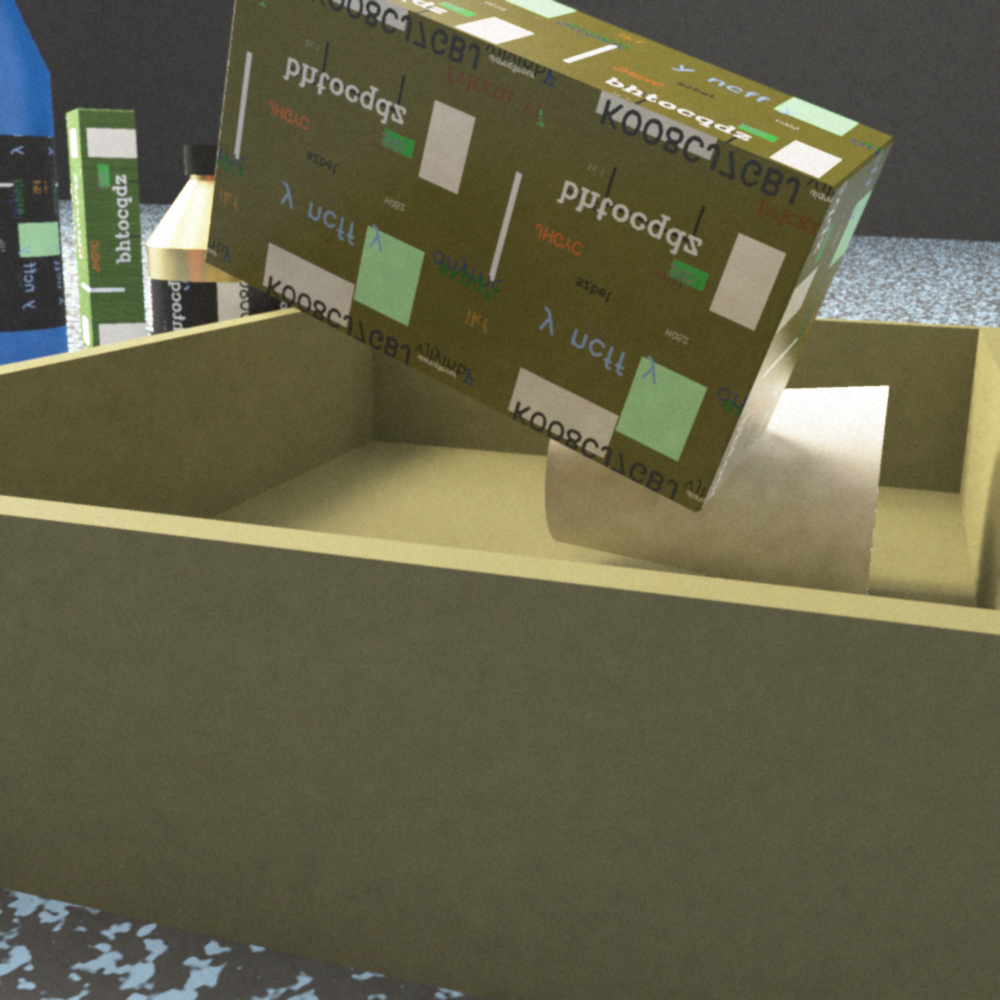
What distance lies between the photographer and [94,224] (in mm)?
872

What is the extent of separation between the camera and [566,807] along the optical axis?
0.635 ft

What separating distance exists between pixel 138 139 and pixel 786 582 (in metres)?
4.678

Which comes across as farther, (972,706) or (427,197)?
(427,197)

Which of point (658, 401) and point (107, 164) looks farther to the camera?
point (107, 164)

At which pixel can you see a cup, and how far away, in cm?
[760, 510], 36.7 cm

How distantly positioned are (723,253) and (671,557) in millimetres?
126

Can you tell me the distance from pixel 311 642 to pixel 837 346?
394mm

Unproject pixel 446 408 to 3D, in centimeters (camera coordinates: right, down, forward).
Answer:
(-2.6, -4.5, 60.5)

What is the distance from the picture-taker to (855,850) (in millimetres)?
181

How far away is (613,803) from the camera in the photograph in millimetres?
191

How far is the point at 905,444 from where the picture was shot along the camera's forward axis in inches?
21.33

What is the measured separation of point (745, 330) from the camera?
297mm

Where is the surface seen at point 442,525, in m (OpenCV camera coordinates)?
(-0.022, 0.010, 0.474)

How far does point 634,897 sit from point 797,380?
39.0 centimetres

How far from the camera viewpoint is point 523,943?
202mm

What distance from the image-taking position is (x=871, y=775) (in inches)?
6.97

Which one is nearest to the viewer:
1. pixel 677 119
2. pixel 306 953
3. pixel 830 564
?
pixel 306 953
